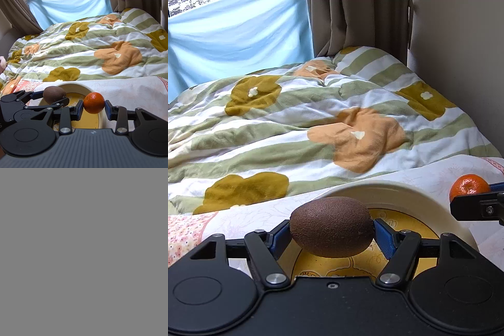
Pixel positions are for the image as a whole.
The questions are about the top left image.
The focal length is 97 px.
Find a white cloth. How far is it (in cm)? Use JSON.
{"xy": [143, 93], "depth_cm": 21.6}
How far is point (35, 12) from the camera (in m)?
1.028
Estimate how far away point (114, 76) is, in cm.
48.6
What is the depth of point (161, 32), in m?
0.521
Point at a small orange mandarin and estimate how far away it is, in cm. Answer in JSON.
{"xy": [94, 103], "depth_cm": 13.1}
